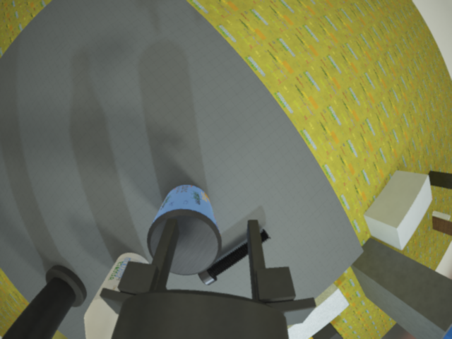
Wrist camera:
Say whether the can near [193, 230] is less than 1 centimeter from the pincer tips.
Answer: nope
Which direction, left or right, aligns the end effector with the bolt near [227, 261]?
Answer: Right, that's it.
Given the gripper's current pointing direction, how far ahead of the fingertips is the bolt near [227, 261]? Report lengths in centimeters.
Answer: About 7.6 centimeters.
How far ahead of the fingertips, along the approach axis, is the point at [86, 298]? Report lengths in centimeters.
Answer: 1.2 centimeters ahead.
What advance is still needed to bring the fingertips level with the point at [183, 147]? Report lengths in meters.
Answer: About 0.146 meters.
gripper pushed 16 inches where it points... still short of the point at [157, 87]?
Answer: nope
